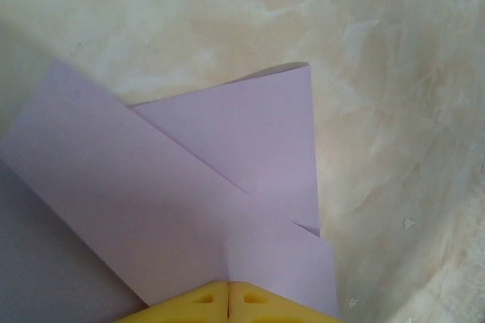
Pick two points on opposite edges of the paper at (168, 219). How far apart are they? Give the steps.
Actual size ≈ 3.4 cm
Opposite edges: (119, 277), (218, 162)
Apparent size = sqrt((218 - 119)^2 + (277 - 162)^2) = 152 px
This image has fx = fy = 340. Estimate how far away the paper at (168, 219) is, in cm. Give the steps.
Distance from the camera = focal length * actual size / apparent size = 340 * 3.4 / 152 = 7.6 cm
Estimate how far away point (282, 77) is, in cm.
9.2
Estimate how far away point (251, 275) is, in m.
0.10
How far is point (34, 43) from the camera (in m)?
0.06
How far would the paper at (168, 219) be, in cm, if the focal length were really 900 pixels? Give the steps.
Distance from the camera = focal length * actual size / apparent size = 900 * 3.4 / 152 = 20.1 cm
